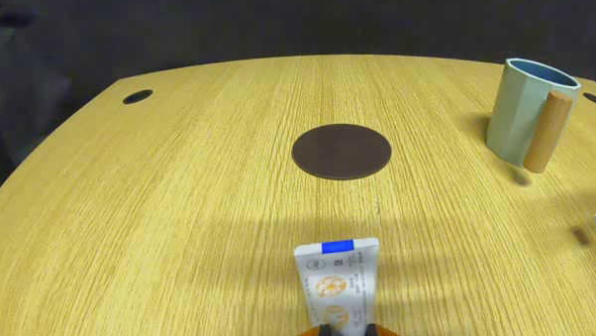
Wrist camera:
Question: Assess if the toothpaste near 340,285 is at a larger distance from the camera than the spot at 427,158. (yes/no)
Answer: No.

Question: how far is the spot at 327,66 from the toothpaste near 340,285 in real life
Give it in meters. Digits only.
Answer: 0.489

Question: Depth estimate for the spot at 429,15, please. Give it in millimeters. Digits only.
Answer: 544

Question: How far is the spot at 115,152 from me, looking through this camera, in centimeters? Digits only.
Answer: 35.5

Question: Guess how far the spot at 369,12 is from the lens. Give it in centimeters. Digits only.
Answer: 55.3

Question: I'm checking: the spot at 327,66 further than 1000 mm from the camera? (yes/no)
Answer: No.

